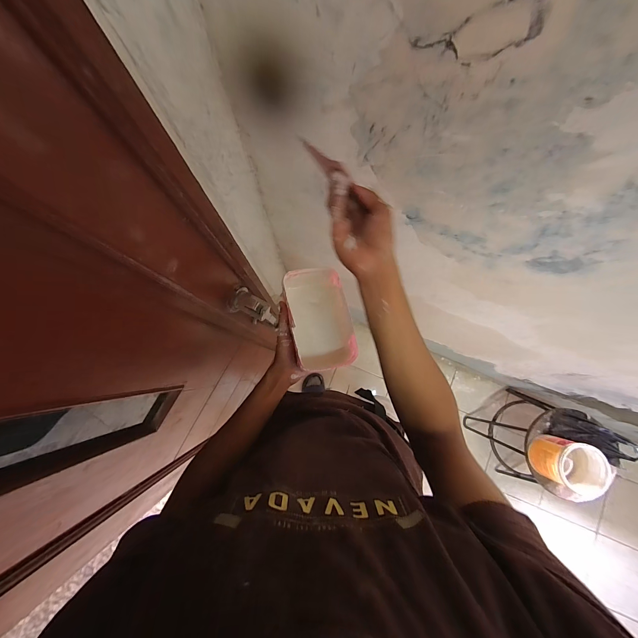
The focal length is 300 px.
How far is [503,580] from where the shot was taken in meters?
0.210

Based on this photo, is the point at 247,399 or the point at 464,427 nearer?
the point at 247,399

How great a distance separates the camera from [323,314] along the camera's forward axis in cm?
57.6

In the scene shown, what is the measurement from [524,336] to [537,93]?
755 millimetres

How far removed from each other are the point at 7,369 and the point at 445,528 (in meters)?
0.453

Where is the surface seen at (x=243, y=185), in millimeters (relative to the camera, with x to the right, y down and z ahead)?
(-156, -276, 617)

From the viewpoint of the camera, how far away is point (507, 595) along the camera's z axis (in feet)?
0.665

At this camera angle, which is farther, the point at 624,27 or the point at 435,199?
the point at 435,199

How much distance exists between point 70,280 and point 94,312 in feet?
0.178

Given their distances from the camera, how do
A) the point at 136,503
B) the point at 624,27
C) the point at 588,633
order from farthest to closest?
the point at 136,503 → the point at 624,27 → the point at 588,633

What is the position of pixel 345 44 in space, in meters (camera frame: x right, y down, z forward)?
(0.028, -0.296, 0.321)

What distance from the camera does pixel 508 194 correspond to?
417mm

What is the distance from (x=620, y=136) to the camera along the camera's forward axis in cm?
29.3

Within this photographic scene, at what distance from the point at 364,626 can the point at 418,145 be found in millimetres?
481

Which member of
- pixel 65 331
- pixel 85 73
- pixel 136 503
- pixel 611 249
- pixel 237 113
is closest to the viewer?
pixel 85 73

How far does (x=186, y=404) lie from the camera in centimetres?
60.2

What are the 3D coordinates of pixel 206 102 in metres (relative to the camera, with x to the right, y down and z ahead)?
(-0.160, -0.306, 0.421)

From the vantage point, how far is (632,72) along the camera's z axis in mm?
248

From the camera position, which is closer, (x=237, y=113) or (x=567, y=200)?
(x=567, y=200)

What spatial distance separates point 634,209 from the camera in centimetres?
36.0

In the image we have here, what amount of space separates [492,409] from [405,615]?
5.227 feet

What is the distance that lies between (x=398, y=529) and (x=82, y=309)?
15.75 inches

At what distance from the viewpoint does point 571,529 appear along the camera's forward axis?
1.446 metres
